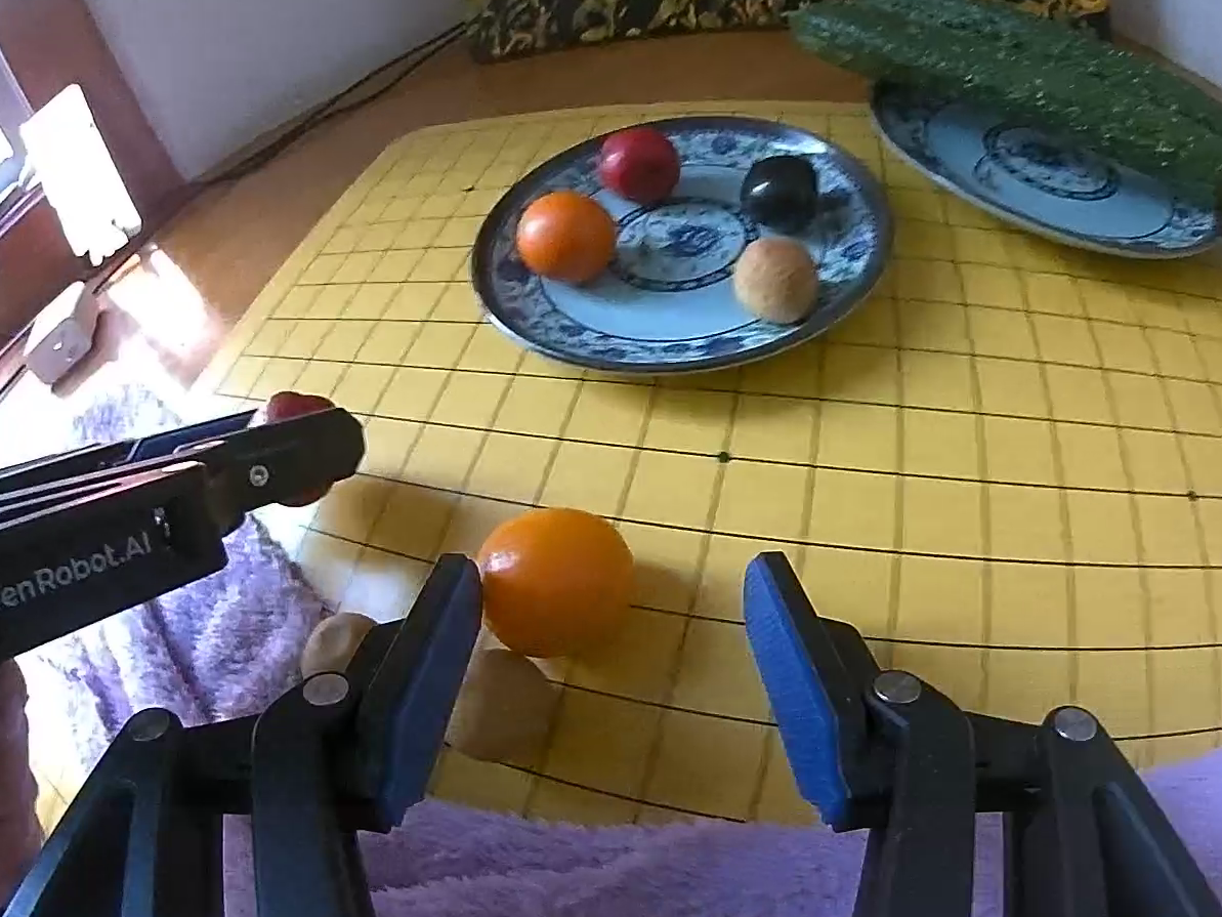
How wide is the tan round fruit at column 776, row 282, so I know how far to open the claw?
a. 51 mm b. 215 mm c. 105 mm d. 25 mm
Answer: d
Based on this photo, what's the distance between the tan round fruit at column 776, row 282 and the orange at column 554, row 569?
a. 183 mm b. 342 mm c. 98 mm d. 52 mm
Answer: c
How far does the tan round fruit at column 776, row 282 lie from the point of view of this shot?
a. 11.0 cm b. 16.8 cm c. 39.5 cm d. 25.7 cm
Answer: b
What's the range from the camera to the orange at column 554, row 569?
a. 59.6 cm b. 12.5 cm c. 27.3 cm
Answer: b
